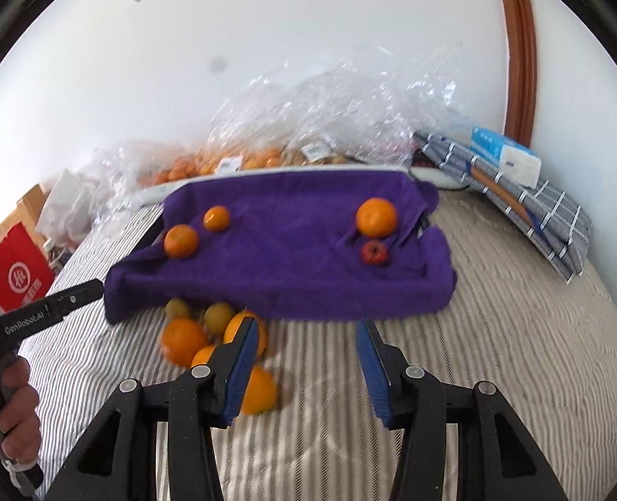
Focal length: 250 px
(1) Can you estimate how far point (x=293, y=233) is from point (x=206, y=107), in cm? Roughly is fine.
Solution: Best guess: 38 cm.
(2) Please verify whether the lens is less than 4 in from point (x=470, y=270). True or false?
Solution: False.
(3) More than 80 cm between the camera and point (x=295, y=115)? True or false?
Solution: False.
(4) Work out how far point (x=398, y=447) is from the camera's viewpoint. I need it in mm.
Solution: Depth: 116 mm.
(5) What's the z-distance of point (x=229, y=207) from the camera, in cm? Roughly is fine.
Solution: About 34 cm from the camera.
